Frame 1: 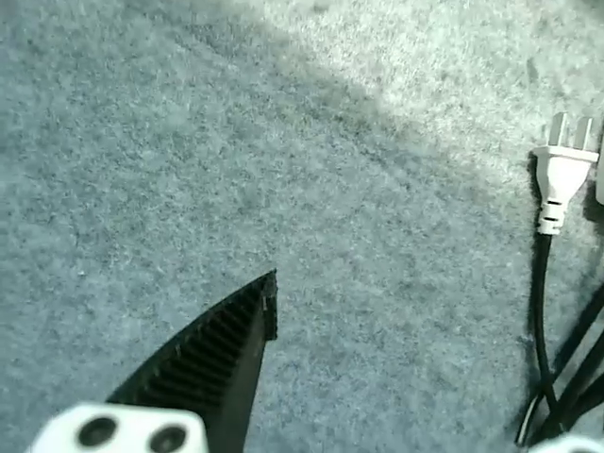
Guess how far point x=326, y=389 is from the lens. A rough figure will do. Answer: 0.18 m
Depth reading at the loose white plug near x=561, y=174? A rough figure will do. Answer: 0.18 m
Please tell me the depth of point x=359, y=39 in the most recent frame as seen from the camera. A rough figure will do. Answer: 0.18 m
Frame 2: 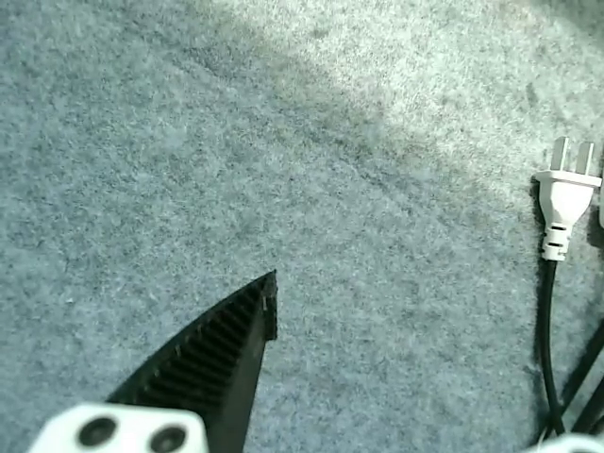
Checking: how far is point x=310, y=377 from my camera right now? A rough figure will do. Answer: 0.17 m
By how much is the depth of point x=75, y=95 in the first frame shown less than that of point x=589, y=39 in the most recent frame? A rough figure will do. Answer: 0.03 m
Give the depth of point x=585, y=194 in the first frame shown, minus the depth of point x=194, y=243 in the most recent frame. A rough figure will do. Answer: 0.03 m
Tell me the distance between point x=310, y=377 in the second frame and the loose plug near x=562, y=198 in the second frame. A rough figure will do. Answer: 0.13 m
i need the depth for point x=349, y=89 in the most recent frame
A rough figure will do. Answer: 0.18 m
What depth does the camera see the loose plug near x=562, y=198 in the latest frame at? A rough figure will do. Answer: 0.18 m
